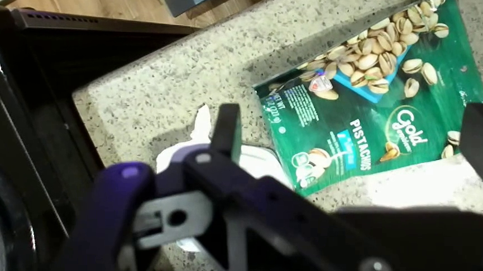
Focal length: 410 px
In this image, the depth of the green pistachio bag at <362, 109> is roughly 14 inches.
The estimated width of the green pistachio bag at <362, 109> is 5 inches.
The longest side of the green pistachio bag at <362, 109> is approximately 8 inches.
